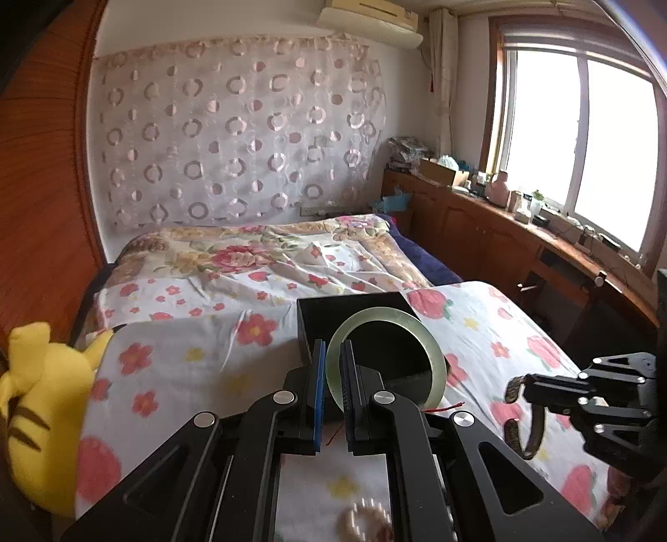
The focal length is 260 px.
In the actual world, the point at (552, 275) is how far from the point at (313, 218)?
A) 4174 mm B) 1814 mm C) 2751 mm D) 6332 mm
B
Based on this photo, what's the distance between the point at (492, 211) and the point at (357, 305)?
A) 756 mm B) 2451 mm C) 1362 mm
C
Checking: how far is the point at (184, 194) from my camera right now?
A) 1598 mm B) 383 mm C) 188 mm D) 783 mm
A
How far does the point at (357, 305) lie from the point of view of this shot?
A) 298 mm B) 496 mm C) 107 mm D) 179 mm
A
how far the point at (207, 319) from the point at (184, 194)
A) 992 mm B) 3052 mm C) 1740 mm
C
